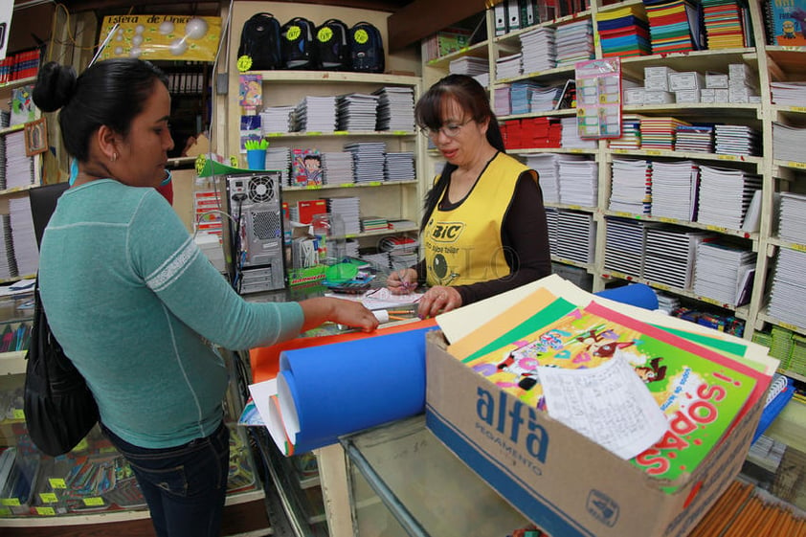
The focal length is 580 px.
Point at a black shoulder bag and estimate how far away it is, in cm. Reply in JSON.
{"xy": [55, 391], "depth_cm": 119.1}
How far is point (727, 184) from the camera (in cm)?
236.8
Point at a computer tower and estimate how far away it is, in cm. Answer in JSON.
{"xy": [256, 232], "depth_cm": 209.8}
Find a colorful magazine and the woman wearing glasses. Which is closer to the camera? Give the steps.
Colorful magazine: at (651, 356), depth ≈ 71.8 cm
Woman wearing glasses: at (473, 207), depth ≈ 157.1 cm
Comparison: 71.8 < 157.1
Closer to the camera: colorful magazine
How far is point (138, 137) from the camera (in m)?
1.067
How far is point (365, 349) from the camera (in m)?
0.875
